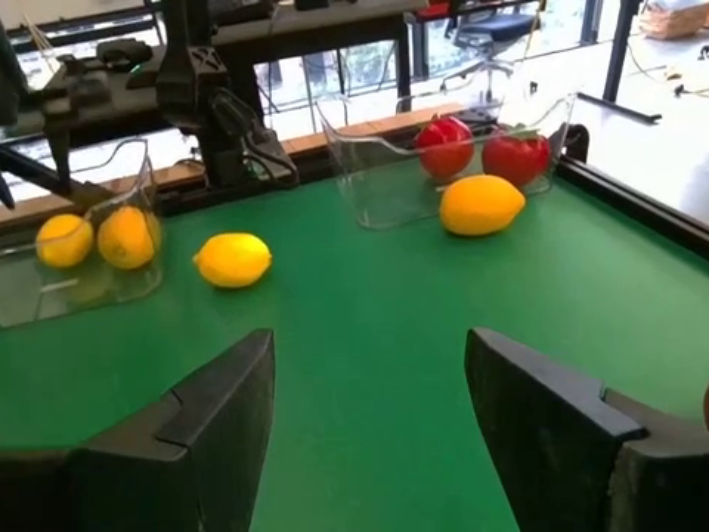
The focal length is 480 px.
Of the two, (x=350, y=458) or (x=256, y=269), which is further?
(x=256, y=269)

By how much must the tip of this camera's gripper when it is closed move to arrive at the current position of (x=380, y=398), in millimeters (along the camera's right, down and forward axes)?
(11, 73, 219)

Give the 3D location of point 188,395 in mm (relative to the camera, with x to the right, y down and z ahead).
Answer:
(-25, 19, 69)

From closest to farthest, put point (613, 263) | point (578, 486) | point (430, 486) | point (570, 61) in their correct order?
point (578, 486) → point (430, 486) → point (613, 263) → point (570, 61)

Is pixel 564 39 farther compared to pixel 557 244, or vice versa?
pixel 564 39

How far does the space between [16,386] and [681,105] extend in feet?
12.122

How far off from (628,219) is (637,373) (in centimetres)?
21.0

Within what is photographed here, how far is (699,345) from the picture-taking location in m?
0.340

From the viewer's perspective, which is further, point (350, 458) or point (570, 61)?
point (570, 61)

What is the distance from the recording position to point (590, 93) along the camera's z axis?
3277mm

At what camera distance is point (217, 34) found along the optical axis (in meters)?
0.832

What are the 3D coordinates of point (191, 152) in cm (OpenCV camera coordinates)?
(-23.0, -16.0, 66.0)

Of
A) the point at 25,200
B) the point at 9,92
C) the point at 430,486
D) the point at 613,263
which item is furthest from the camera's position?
the point at 25,200

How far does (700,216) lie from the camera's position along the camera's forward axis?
2023 mm

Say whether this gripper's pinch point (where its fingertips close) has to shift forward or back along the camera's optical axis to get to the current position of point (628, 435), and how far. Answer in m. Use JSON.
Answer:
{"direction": "back", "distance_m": 0.048}

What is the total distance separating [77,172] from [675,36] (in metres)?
5.100

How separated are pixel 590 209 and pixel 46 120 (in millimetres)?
531

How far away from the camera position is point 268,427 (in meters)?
0.094

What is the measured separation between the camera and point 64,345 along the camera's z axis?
1.330 feet

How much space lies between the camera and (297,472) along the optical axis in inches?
11.33

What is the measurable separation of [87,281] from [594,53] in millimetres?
4408

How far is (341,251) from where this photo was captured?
1.584 feet

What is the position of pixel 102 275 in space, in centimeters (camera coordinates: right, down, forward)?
(-26.0, 1.0, 47.9)

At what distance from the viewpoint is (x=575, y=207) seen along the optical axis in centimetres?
50.8

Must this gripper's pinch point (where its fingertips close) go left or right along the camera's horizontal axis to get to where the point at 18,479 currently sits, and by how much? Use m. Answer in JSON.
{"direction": "left", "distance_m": 0.030}

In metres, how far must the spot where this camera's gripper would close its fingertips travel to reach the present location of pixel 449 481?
0.202

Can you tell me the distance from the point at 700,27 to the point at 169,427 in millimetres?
5475
